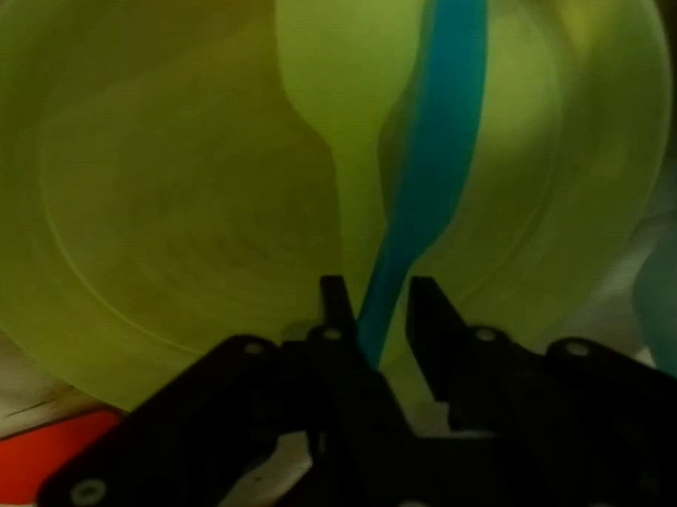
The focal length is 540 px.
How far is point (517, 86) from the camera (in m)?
0.143
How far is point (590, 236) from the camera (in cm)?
16.0
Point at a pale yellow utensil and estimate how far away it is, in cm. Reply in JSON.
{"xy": [347, 70], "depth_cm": 13.3}
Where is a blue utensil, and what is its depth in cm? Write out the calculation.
Location: (442, 137)
Opposite edges: (399, 172), (463, 185)
Span in the image = sqrt((463 - 399)^2 + (185 - 172)^2) = 65 px
Physical span: about 1.8 cm
Distance from the camera = focal length * physical span / span in the image = 540 * 1.8 / 65 = 15.0 cm
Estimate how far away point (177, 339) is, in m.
0.195
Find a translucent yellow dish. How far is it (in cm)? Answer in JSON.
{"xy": [155, 231], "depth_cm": 16.4}
